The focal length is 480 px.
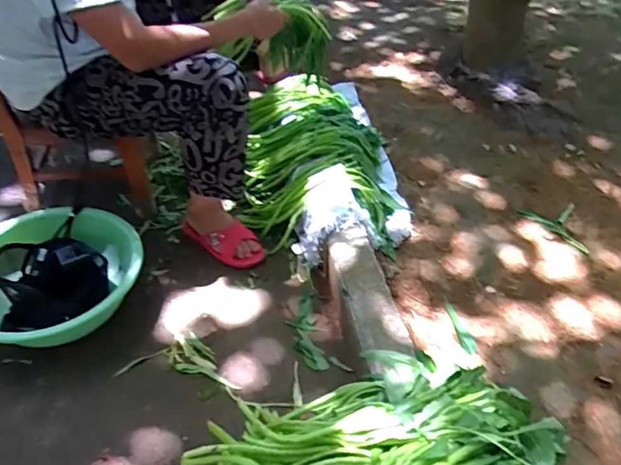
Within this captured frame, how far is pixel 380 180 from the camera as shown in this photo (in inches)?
51.65

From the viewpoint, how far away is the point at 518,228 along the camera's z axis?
1.239 metres

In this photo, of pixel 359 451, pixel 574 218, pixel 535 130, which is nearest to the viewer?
pixel 359 451

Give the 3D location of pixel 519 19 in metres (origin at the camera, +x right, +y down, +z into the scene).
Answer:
(0.693, -0.705, 1.573)

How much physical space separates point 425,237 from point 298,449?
677mm

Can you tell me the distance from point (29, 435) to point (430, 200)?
1.020 m

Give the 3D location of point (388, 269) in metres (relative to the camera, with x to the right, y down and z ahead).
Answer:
(0.179, 0.085, 1.097)

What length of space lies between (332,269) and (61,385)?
1.825 ft

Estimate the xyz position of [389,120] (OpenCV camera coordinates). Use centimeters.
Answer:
(25.5, -35.9, 153.6)

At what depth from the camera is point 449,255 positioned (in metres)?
1.141

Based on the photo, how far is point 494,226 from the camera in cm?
123.4

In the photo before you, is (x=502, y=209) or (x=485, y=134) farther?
(x=485, y=134)

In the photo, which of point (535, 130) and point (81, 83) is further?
point (535, 130)

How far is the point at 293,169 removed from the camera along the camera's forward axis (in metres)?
1.238

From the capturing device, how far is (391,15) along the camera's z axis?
219.4cm

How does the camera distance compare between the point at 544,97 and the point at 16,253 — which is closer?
the point at 16,253

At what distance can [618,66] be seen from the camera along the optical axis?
1854 mm

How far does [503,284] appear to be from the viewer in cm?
109.8

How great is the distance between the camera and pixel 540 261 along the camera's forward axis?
1.157 m

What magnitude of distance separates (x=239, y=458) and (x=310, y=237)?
1.780 feet

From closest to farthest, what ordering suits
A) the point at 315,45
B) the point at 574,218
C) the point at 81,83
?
the point at 81,83 → the point at 315,45 → the point at 574,218

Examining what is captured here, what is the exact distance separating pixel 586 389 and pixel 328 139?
0.784 m

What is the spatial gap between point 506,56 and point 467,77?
5.63 inches
